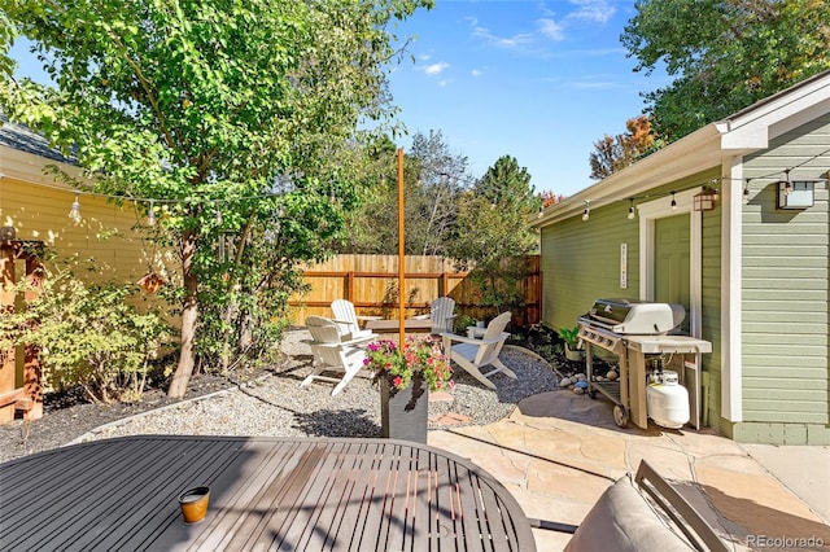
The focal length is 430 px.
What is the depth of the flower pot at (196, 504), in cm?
149.2
